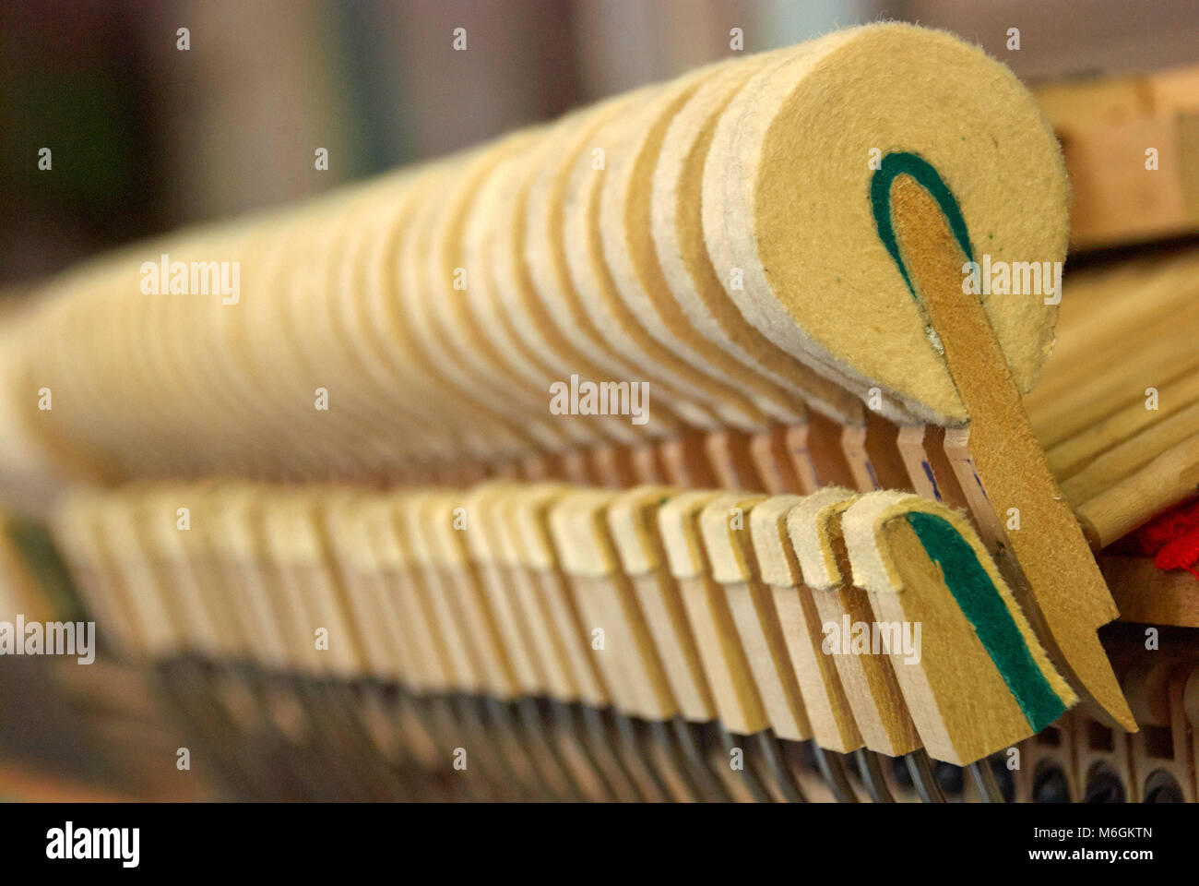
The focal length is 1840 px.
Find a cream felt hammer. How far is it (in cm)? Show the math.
Location: (830, 208)
Endpoints: (862, 28), (898, 417)
Size in the image = √((898 - 862)² + (417 - 28)²) = 391 px
Real size ≈ 3.2 cm
Depth = focal length · real size / size in the image = 1840 · 3.2 / 391 = 15.1 cm
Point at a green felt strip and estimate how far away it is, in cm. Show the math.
Location: (990, 617)
Endpoints: (922, 511), (1051, 721)
Size in the image = √((1051 - 922)² + (721 - 511)²) = 246 px
Real size ≈ 2.0 cm
Depth = focal length · real size / size in the image = 1840 · 2.0 / 246 = 15.0 cm
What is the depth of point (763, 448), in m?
0.178
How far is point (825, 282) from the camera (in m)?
0.151
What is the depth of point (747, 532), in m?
0.166
